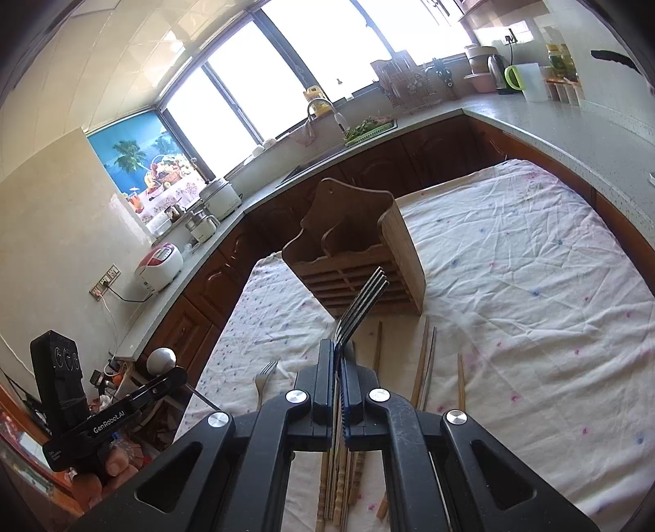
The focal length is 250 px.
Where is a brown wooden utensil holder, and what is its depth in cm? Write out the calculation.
Position in the image: (353, 231)
Edge pixels: (283, 249), (413, 244)
Size in the image = sqrt((413 - 283)**2 + (249 - 244)**2) = 130 px
True size ~ 16.9 cm
Depth = focal length * true size / size in the image = 250 * 16.9 / 130 = 32.5 cm
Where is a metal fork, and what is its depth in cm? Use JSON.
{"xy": [260, 379], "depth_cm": 35.7}
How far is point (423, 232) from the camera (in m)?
0.428
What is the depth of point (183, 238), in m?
1.656
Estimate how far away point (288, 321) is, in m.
0.451
